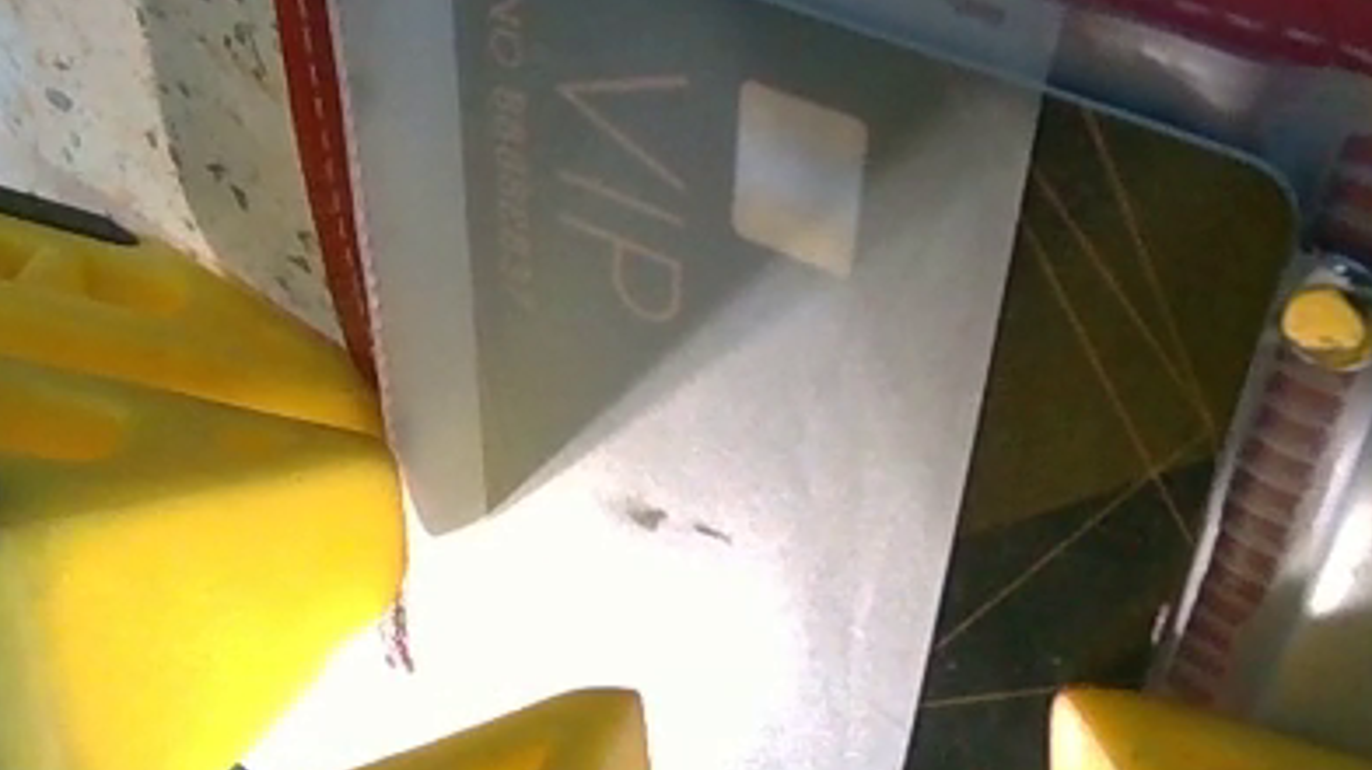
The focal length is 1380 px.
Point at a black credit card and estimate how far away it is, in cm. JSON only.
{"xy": [1128, 411], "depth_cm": 7.9}
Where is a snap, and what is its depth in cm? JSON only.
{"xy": [1321, 323], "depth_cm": 7.0}
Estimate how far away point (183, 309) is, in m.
0.128
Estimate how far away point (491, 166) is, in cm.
9.9
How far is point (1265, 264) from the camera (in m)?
0.070
